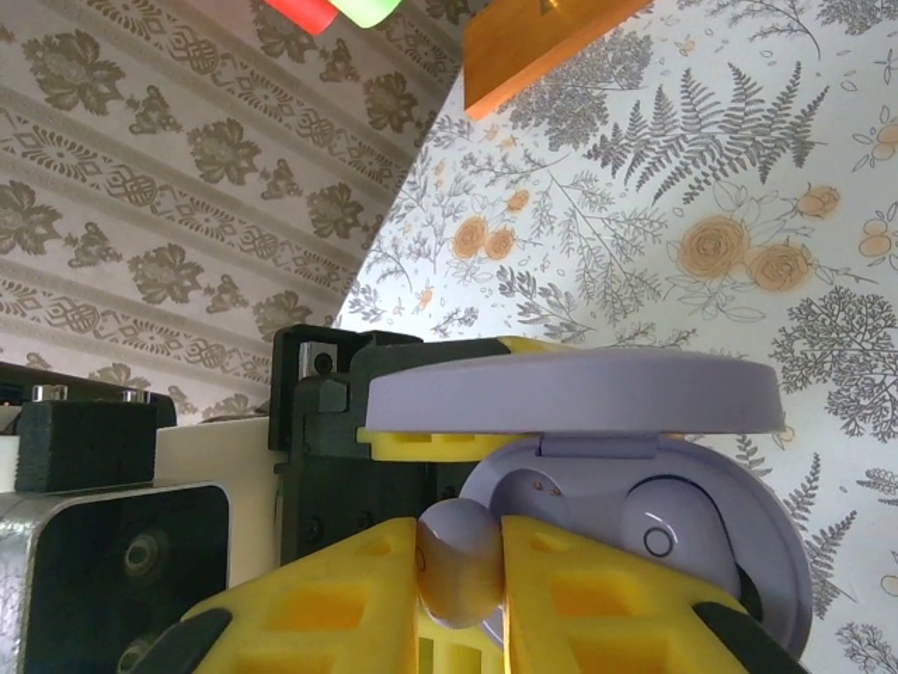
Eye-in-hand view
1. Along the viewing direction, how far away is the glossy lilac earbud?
About 0.081 m
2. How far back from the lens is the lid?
About 0.060 m
